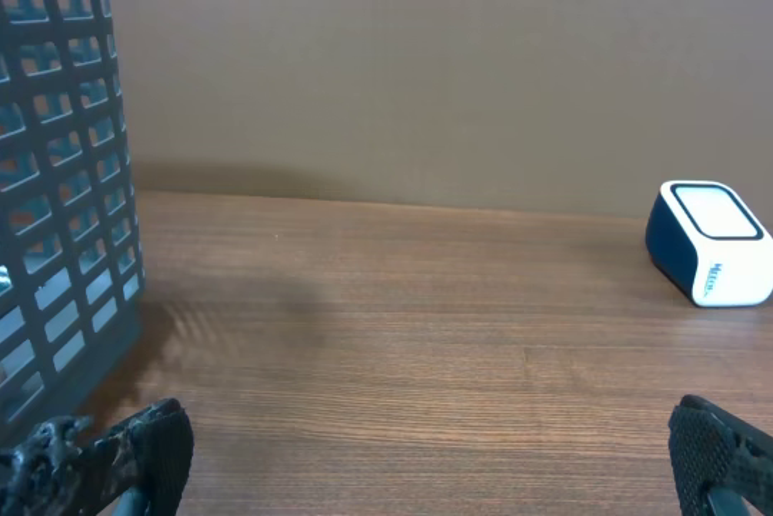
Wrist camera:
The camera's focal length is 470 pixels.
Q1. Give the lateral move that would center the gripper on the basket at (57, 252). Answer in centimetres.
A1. left by 20.8 cm

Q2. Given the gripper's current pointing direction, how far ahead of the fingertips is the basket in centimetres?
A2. 15.8 cm

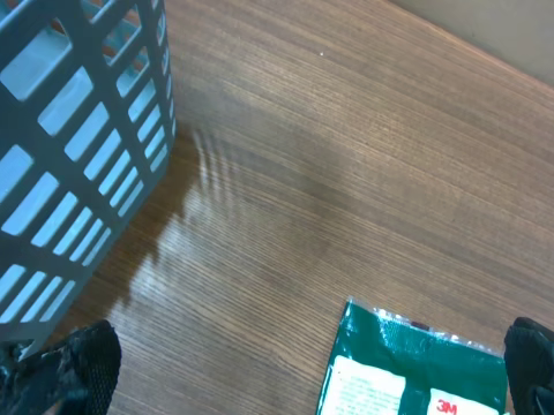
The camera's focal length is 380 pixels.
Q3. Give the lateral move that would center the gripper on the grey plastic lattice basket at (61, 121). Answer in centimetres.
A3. left by 9.9 cm

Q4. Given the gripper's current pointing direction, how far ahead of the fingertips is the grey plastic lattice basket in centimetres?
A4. 7.5 cm

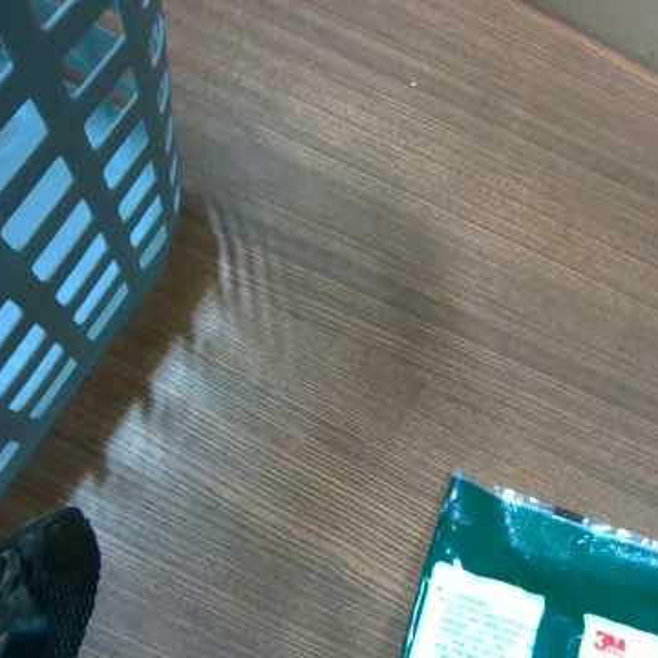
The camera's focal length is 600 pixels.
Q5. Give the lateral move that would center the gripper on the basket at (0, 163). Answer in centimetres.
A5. left by 9.5 cm

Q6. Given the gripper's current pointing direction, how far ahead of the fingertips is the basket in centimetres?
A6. 7.0 cm

